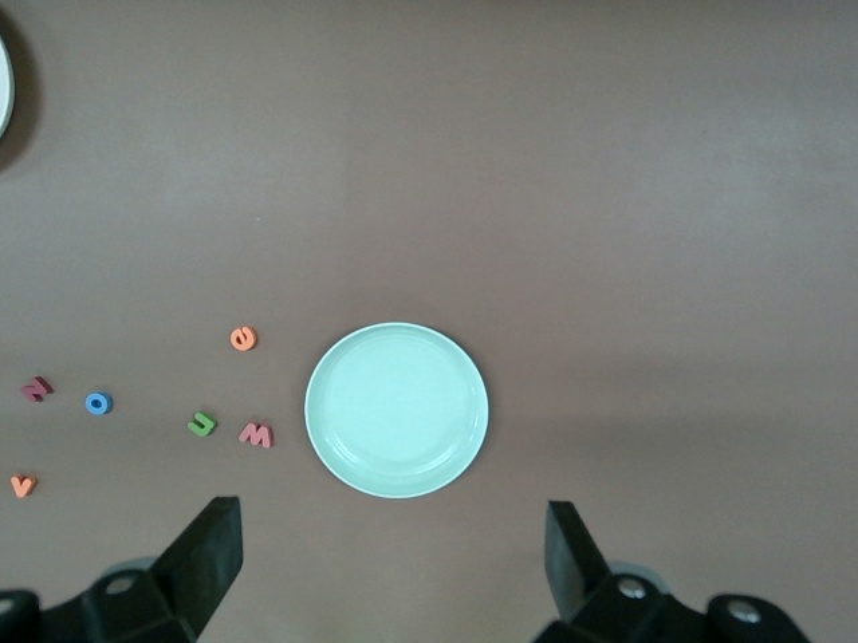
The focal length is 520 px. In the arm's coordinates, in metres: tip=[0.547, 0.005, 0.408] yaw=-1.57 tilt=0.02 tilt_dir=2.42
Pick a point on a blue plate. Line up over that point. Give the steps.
Blue plate: pixel (397, 401)
Going straight down, the gripper lands at: (423, 331)
Gap right in the image ≈ -0.030 m
Gap up in the image ≈ -0.081 m
Image right, in the arm's axes = (cos(yaw), sin(yaw)) = (cos(-1.57), sin(-1.57)) = (0.001, -1.000)
Image up, in the arm's axes = (-sin(yaw), cos(yaw)) = (1.000, 0.001)
Move = gap right × image right + gap up × image up = -0.030 × (0.001, -1.000) + (-0.081) × (1.000, 0.001) = (-0.081, 0.030) m
New position = tip + move = (0.547, 0.005) + (-0.081, 0.030) = (0.466, 0.035) m
Length of the move = √((-0.081)² + 0.030²) = 0.086 m
Lined up to begin with (within 0.02 m)? 0.086 ≥ 0.02, so no
